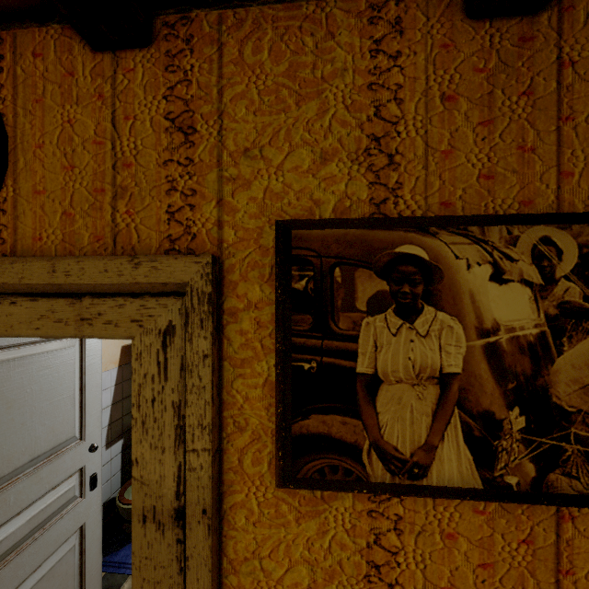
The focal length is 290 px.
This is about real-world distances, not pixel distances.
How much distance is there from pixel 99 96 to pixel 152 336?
59 centimetres

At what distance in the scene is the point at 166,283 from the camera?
2.12ft

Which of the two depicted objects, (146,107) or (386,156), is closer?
(386,156)

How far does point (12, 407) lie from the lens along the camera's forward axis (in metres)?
1.45

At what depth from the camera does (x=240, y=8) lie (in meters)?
0.68

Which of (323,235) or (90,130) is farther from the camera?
(90,130)

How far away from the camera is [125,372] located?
10.6 ft

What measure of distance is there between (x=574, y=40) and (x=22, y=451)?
252cm

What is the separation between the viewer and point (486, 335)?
24.4 inches

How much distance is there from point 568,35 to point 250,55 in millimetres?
670

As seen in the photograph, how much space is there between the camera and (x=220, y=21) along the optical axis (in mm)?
682

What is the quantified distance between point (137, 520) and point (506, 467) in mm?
832

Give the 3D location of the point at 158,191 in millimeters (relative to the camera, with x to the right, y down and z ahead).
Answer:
(-321, -243, 696)

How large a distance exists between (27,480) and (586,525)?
223 centimetres

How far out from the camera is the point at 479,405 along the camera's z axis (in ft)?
2.04

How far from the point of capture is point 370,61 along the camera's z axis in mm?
648

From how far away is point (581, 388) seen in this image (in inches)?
23.7

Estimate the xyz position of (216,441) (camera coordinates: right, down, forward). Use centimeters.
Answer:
(-17, 33, 66)

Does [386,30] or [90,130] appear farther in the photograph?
[90,130]

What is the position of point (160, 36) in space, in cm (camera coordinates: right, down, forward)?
(-32, -61, 70)

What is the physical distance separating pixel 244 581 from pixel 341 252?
78 centimetres
